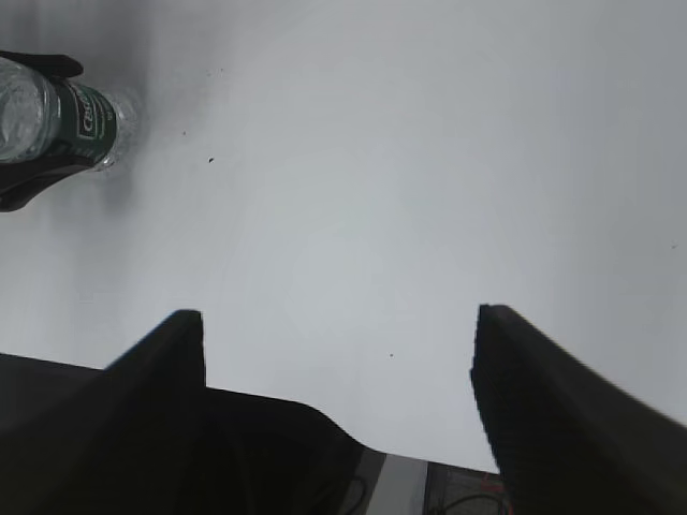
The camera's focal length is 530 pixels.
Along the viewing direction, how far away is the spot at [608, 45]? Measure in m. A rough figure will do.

I'd estimate 0.29 metres.

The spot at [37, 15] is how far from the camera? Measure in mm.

380 millimetres, roughly.

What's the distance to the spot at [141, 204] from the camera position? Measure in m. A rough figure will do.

I'd estimate 0.38 metres.

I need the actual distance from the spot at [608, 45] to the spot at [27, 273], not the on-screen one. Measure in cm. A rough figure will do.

They're about 43 centimetres apart.

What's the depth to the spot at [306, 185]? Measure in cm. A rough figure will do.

Close to 34 centimetres.

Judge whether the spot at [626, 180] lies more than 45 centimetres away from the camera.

No

